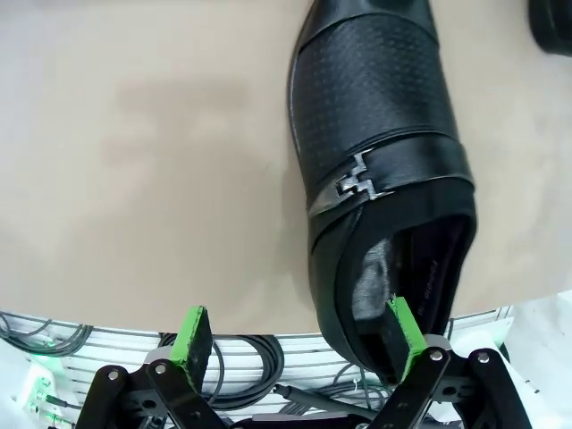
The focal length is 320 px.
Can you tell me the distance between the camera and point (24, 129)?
6.30 inches

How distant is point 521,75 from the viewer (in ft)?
0.70

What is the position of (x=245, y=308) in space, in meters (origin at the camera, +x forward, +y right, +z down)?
(0.234, -0.030, 0.068)

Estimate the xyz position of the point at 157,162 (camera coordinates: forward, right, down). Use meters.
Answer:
(0.188, -0.079, -0.035)

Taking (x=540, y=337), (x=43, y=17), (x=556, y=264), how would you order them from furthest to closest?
(x=540, y=337) > (x=556, y=264) > (x=43, y=17)

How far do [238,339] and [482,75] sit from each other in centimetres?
41.0

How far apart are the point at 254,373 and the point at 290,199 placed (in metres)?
0.33

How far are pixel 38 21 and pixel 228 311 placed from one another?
252 millimetres

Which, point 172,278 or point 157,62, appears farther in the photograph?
point 172,278

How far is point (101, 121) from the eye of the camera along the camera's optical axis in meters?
0.17

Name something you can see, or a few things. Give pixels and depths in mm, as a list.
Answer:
- shoe (380, 134): 145 mm

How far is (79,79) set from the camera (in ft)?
0.53

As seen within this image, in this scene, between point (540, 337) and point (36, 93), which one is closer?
point (36, 93)

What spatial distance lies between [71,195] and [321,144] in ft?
0.54

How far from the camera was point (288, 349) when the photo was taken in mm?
439

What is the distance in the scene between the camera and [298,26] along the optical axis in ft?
0.58

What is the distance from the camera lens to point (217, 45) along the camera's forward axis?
172 mm

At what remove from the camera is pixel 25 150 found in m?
0.16
